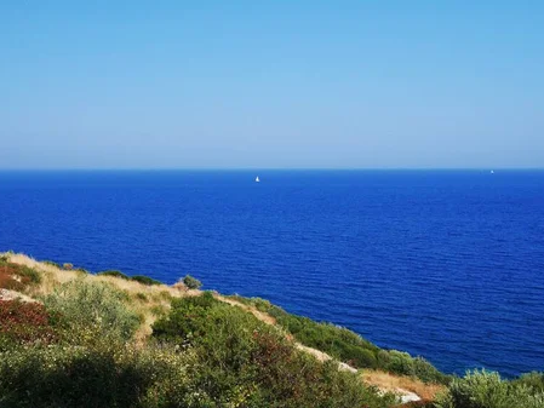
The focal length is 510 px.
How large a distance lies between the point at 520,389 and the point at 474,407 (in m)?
1.30

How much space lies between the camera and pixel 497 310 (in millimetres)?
45306

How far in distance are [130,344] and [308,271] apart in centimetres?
5056

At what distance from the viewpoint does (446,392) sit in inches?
519

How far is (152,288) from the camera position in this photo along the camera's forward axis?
28726mm

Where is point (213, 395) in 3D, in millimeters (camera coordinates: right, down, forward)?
(-1209, 3976, 10467)

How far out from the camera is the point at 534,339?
37912mm

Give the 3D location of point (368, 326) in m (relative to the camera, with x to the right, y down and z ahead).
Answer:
(7.96, 10.09, 41.91)

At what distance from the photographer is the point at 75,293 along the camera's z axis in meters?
18.2

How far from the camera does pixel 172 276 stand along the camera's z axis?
59638mm

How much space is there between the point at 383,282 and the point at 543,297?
15356mm

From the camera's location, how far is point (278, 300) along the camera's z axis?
4998cm

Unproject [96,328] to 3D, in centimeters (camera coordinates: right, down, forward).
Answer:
(-435, 309, 1240)

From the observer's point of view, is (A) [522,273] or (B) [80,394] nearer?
(B) [80,394]

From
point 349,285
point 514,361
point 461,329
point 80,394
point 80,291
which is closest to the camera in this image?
point 80,394

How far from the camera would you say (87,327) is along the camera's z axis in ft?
40.9

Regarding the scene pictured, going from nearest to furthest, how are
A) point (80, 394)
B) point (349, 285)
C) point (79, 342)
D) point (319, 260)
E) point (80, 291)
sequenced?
point (80, 394) → point (79, 342) → point (80, 291) → point (349, 285) → point (319, 260)

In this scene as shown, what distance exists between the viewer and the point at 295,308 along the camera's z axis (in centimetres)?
4771

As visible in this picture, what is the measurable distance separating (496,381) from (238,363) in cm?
649

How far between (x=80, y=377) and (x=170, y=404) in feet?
6.08

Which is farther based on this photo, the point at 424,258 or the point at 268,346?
the point at 424,258

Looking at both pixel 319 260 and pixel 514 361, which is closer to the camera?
pixel 514 361

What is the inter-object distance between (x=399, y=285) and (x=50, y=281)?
129ft
